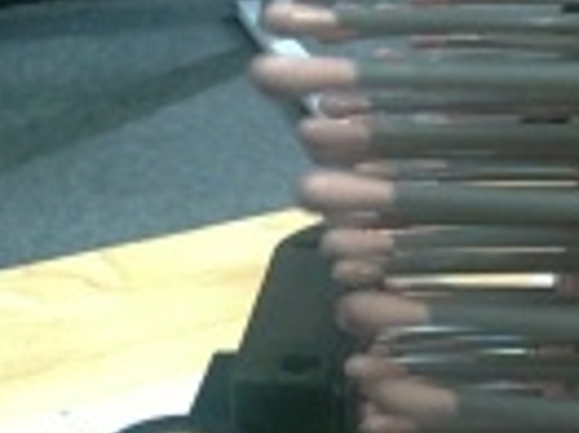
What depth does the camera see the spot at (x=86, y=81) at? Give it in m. Depth: 1.675 m.
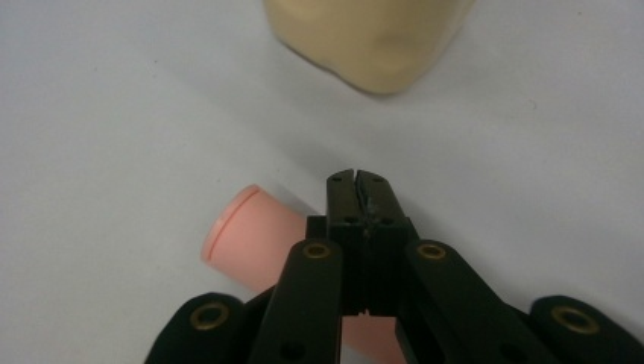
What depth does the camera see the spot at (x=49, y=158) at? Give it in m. Depth: 0.142 m.
